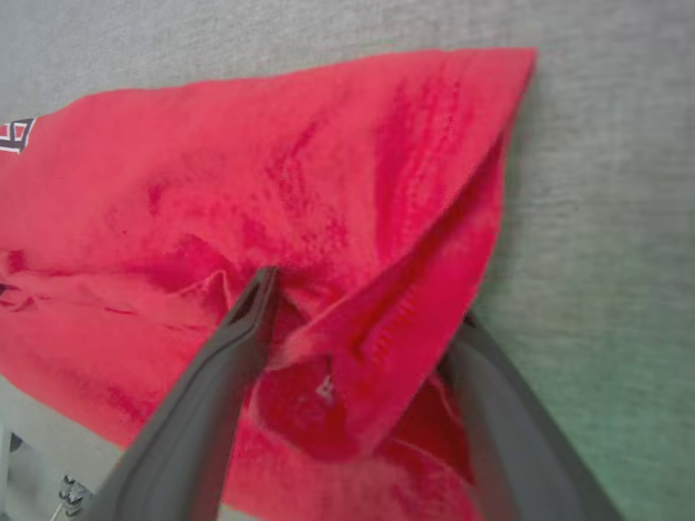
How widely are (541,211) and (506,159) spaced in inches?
0.63

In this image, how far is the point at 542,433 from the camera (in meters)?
0.06

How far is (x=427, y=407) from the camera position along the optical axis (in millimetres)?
91

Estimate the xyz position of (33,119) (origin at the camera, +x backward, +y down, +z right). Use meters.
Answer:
(-0.186, -0.077, -0.173)

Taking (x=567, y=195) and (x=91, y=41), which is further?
(x=91, y=41)

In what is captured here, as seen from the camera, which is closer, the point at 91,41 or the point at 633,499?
the point at 633,499

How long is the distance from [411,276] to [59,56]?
0.24 m

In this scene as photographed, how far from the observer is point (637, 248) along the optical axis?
79 millimetres

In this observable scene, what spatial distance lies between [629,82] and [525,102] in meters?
0.02

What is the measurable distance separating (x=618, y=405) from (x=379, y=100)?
0.306 ft

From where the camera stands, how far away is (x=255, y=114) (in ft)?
0.35

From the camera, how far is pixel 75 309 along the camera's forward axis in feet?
0.57

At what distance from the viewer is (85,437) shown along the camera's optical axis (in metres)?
0.20

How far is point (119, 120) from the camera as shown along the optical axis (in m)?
0.14

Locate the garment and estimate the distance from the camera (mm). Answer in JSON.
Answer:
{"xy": [209, 166], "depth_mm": 118}

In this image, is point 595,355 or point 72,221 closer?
point 595,355

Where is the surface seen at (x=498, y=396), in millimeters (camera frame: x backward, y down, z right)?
(-69, 26, 29)

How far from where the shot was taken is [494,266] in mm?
92
